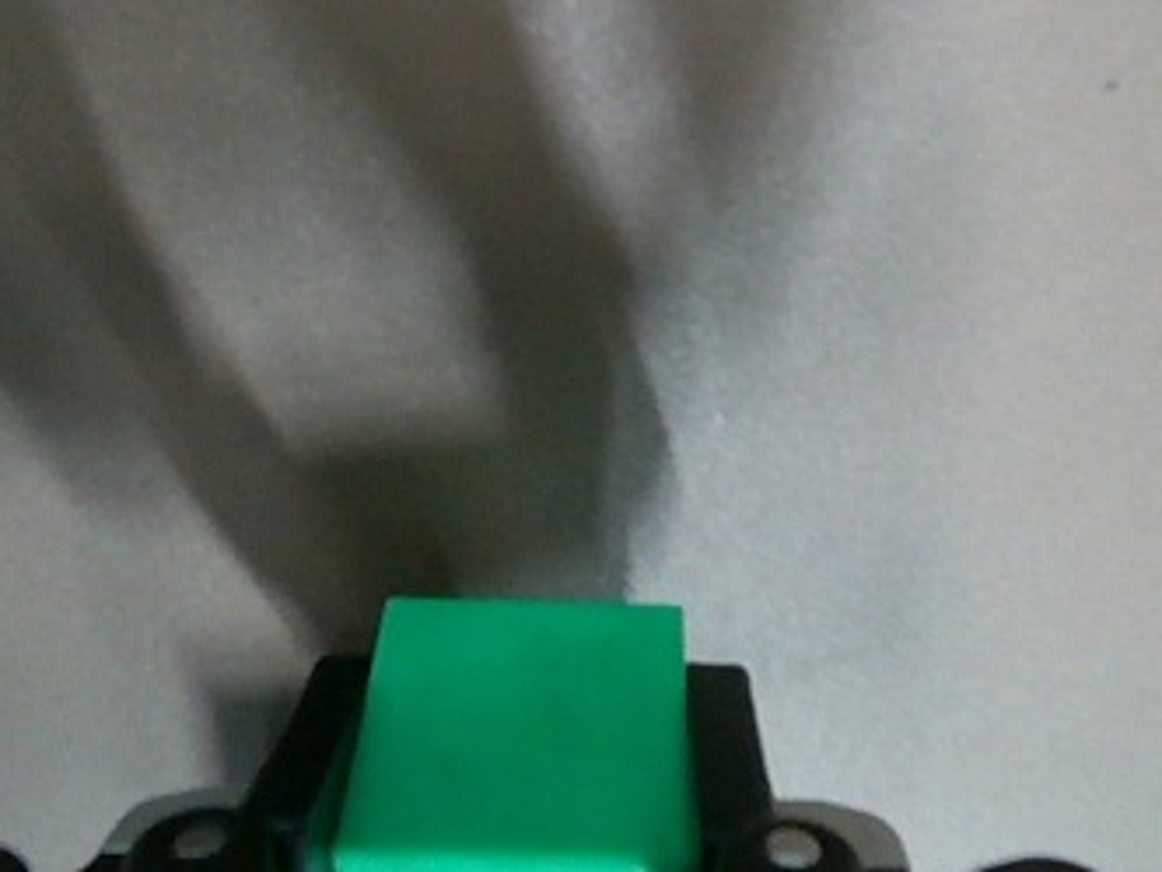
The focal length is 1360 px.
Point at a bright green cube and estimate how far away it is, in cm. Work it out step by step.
Location: (519, 796)
Edges: (341, 829), (694, 829)
Size in pixels = 694 - 341 = 353 px
Actual size ≈ 3.2 cm
Depth = focal length · actual size / size in pixels = 1360 · 3.2 / 353 = 12.3 cm
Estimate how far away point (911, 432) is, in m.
0.16
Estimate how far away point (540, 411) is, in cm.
14.9
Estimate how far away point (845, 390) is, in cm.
15.3
